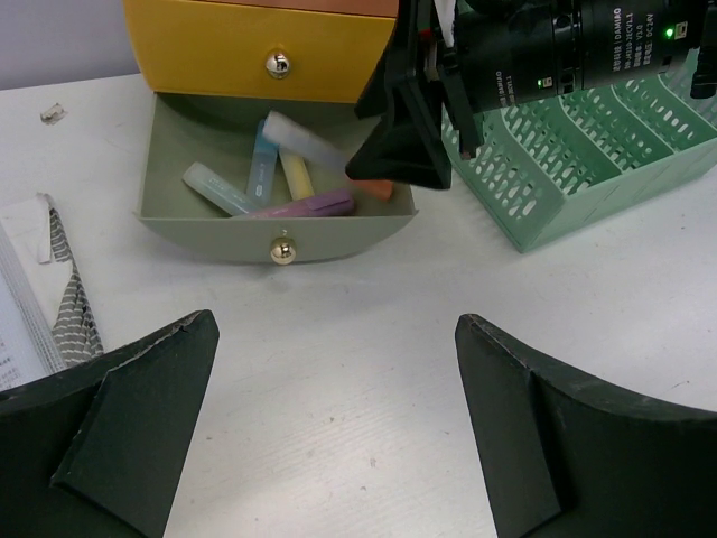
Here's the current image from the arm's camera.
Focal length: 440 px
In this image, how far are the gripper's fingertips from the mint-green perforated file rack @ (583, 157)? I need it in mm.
411 mm.
